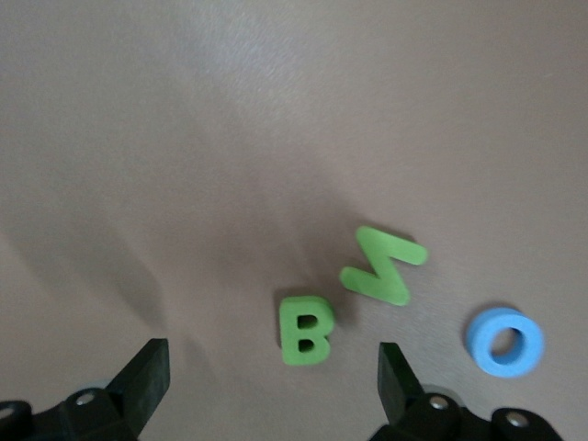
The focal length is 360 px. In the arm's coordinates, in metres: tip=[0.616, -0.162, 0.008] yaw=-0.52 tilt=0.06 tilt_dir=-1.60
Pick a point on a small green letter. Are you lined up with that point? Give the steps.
Small green letter: pixel (307, 317)
Where the gripper would land: (275, 350)
Gap right in the picture ~ 0.016 m
Gap up in the picture ~ 0.017 m
Picture right, in the arm's axes = (cos(yaw), sin(yaw)) = (cos(-0.52), sin(-0.52)) = (0.868, -0.497)
Picture up, in the arm's axes = (-sin(yaw), cos(yaw)) = (0.497, 0.868)
Move = gap right * picture right + gap up * picture up = 0.016 * (0.868, -0.497) + 0.017 * (0.497, 0.868) = (0.022, 0.007) m
New position = tip + move = (0.616, -0.162) + (0.022, 0.007) = (0.638, -0.155) m
Length of the move = sqrt(0.022**2 + 0.007**2) = 0.023 m
Lined up (within 0.02 m)? 0.023 >= 0.02, so no
